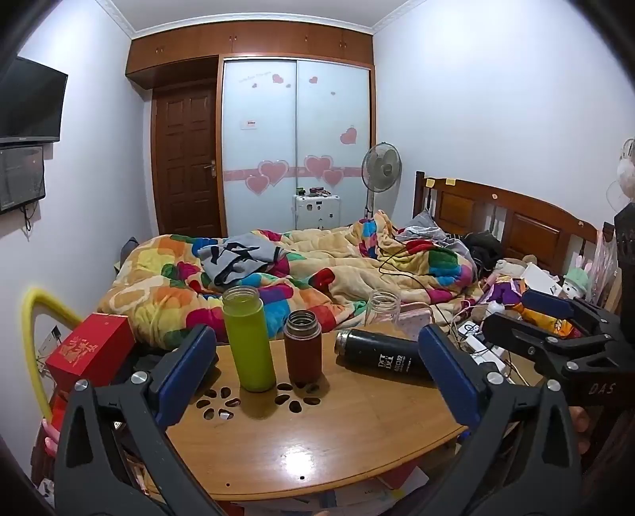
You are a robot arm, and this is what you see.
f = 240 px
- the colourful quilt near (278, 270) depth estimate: 94.4 cm.
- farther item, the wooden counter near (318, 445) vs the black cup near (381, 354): The black cup.
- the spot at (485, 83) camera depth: 90.8 cm.
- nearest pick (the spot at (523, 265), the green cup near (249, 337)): The green cup near (249, 337).
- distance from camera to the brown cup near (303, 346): 35.3 cm.
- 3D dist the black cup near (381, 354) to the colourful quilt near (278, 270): 62.3 cm.
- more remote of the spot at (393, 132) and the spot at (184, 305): The spot at (393, 132).
